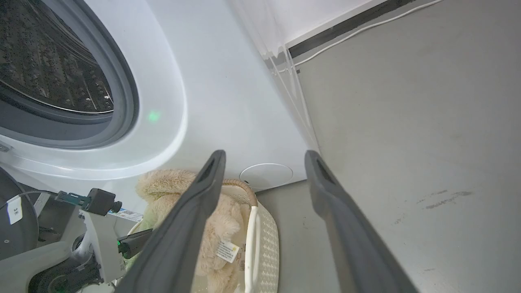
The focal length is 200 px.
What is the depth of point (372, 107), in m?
0.502
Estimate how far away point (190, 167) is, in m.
0.383
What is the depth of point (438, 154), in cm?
37.9
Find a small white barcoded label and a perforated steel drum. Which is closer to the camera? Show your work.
Small white barcoded label: pixel (227, 249), depth ≈ 36.0 cm
Perforated steel drum: pixel (52, 60), depth ≈ 42.4 cm
Compare the depths: 36.0 < 42.4
Closer to the camera: small white barcoded label
